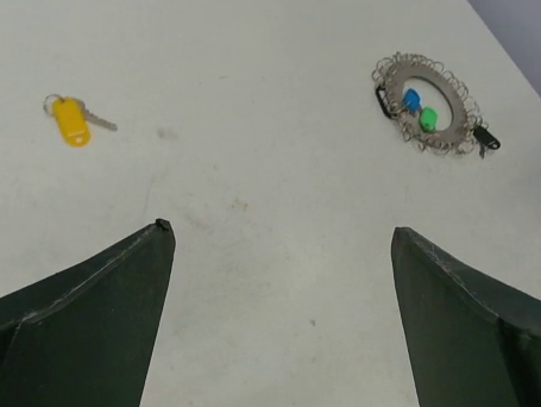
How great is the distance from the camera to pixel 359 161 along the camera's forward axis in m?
0.528

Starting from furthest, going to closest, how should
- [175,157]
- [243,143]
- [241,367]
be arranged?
[243,143] → [175,157] → [241,367]

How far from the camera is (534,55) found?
774 millimetres

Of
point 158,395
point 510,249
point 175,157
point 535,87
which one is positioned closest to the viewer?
point 158,395

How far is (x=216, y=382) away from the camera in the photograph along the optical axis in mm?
372

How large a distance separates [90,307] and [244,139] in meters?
0.397

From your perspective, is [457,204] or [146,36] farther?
[457,204]

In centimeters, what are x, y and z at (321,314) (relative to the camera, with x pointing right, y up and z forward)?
(4.7, -10.1, 42.9)

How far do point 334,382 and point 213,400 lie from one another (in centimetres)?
10.7

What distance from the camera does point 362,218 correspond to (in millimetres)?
494

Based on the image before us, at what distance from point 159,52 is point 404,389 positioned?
411 millimetres

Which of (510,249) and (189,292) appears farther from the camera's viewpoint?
(510,249)

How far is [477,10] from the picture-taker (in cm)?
83.5

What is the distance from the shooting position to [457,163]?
587 mm

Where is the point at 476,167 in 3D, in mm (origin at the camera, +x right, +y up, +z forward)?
(270, 48, 599)

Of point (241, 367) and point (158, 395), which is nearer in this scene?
point (158, 395)

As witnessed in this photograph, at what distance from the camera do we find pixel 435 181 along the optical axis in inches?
22.02

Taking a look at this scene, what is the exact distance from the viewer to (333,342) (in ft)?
1.382

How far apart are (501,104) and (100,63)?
56.4 centimetres

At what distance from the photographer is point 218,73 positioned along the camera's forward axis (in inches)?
20.01

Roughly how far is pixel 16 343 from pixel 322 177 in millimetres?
440

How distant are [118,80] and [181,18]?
0.395ft

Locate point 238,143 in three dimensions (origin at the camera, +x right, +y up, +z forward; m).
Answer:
(-0.032, 0.061, 0.478)
